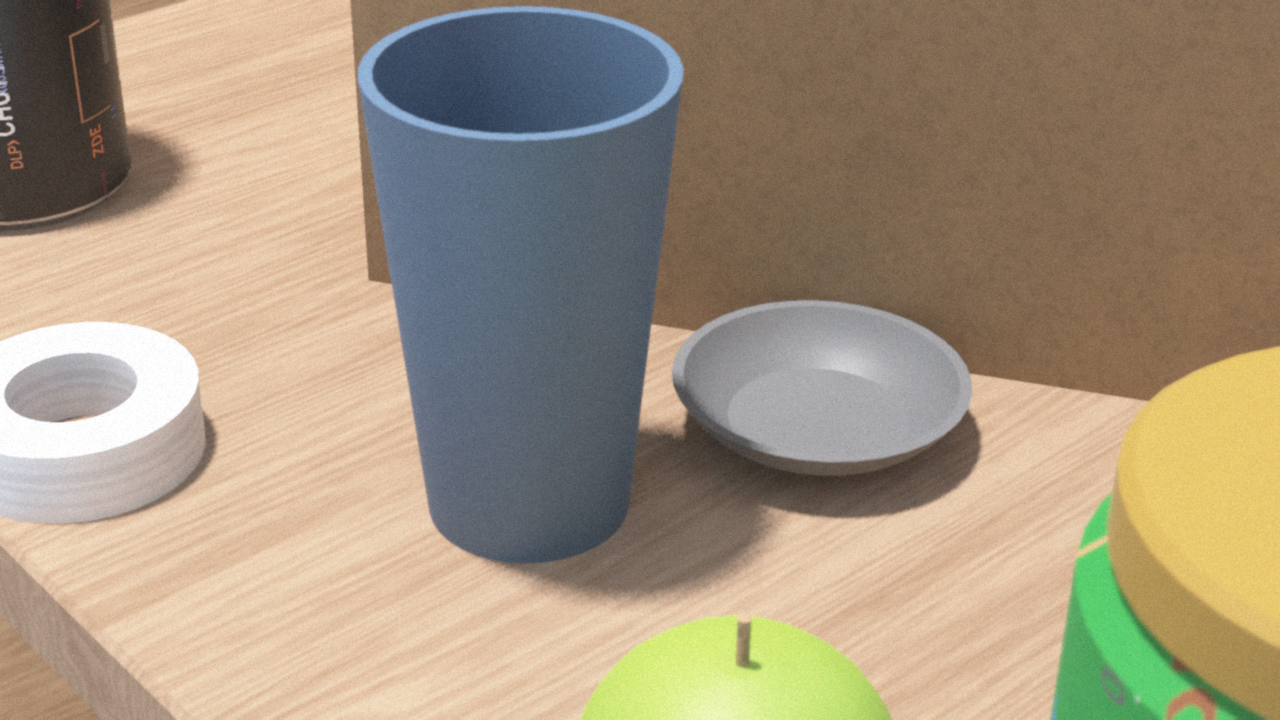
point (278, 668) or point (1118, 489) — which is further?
point (278, 668)

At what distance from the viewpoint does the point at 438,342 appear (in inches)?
17.49

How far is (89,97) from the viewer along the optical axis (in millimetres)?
599

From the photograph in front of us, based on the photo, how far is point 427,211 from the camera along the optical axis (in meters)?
0.424

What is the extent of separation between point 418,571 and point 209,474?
0.066 metres

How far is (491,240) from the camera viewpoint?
422mm

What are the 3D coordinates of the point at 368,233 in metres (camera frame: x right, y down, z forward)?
(-0.076, -0.036, 0.578)

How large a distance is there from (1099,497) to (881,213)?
0.302ft

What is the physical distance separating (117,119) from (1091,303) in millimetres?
293

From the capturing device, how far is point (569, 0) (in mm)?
524

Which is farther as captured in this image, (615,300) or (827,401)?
(827,401)

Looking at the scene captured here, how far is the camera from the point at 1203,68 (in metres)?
0.488

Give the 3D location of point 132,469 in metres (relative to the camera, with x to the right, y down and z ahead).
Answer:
(-0.120, 0.026, 0.486)

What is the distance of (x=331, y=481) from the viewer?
50.2cm

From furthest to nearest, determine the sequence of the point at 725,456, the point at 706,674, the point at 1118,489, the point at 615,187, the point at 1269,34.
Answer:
the point at 725,456
the point at 1269,34
the point at 615,187
the point at 706,674
the point at 1118,489

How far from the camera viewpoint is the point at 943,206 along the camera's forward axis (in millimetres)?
525

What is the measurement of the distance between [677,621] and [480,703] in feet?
0.166

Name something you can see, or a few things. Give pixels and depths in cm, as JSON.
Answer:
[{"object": "cup", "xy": [523, 261], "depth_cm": 42.4}]
